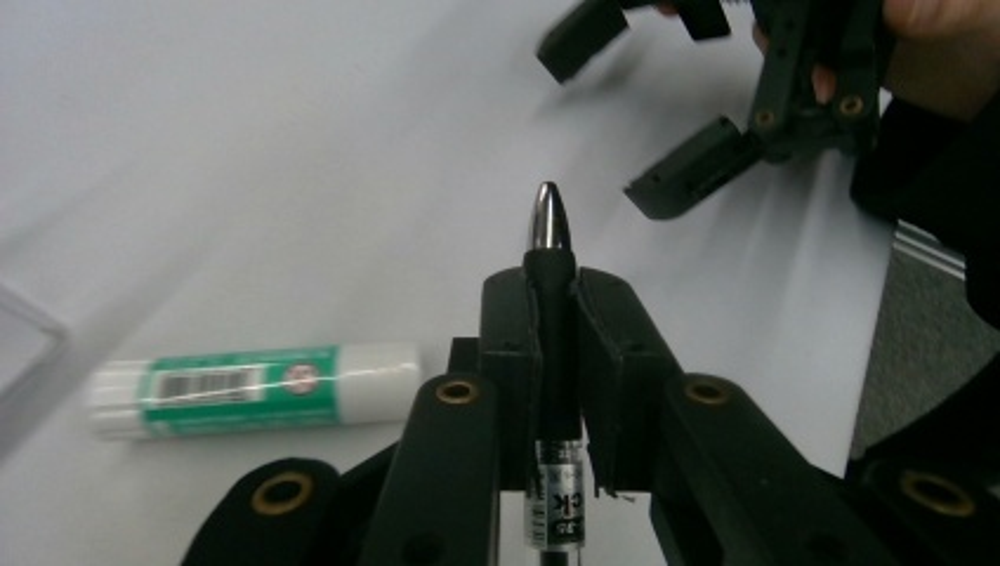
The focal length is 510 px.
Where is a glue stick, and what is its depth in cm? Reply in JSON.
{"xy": [234, 392], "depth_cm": 15.1}
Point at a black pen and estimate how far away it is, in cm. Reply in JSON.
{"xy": [553, 496], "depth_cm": 9.0}
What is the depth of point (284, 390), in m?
0.153
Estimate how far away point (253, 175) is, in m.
0.220
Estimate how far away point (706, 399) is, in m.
0.068
